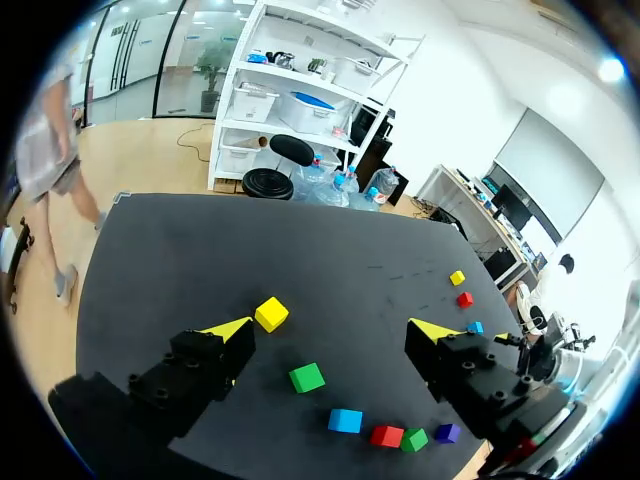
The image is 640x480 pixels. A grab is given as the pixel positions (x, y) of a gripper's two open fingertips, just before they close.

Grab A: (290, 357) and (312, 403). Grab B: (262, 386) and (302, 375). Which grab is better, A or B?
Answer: A

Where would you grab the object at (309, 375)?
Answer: [[284, 386], [321, 372]]

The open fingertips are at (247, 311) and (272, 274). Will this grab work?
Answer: No

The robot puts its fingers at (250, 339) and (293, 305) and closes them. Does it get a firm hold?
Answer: Yes

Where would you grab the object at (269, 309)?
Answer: [[256, 304], [283, 331]]

